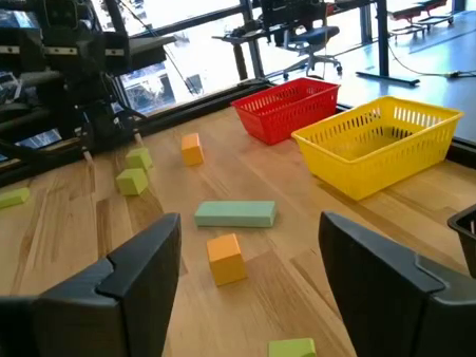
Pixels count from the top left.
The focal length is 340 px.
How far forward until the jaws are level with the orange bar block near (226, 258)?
Around 152mm forward.
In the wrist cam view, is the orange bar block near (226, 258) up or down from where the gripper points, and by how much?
Offset is 119mm down.
